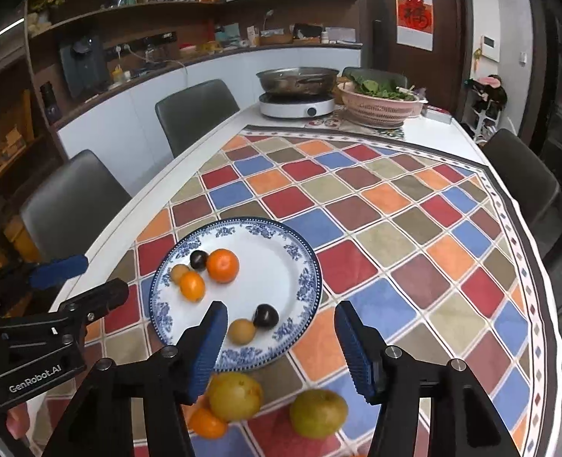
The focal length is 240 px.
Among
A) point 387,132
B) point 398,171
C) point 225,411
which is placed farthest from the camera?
point 387,132

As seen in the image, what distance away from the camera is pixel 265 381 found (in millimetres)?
198

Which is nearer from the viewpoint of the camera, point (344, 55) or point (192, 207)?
point (192, 207)

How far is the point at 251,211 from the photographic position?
0.382m

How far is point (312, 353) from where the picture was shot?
0.217 meters

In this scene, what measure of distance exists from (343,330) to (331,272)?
0.187m

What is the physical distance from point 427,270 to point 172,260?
35.2 centimetres

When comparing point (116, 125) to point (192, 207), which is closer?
point (192, 207)

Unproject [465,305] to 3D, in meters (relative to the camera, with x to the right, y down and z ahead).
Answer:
(0.239, 0.095, 0.225)

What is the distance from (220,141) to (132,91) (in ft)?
2.131

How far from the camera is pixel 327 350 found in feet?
0.711

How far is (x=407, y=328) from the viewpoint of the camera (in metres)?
0.220

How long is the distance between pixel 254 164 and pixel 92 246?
0.383 m

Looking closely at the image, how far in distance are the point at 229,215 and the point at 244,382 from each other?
0.873 ft

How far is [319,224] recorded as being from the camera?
347 millimetres

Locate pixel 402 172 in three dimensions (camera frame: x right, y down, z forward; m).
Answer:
(0.252, -0.120, 0.436)

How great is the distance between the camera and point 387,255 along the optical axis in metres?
0.295

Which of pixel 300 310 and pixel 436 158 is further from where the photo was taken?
pixel 436 158

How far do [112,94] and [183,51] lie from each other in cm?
84.0

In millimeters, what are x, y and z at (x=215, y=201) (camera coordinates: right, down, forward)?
(-117, -49, 412)

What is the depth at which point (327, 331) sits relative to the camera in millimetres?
232

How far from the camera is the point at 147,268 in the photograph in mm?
315

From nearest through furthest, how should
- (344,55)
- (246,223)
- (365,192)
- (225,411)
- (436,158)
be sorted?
(225,411) → (246,223) → (365,192) → (436,158) → (344,55)
